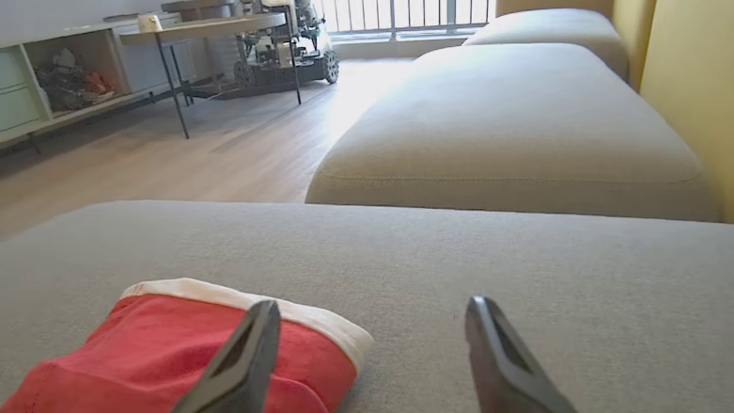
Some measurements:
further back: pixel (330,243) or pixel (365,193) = pixel (365,193)
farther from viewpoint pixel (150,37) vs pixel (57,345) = pixel (150,37)
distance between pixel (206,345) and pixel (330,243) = 8 in
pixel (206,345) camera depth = 8 in
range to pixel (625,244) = 14 in
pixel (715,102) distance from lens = 28 in
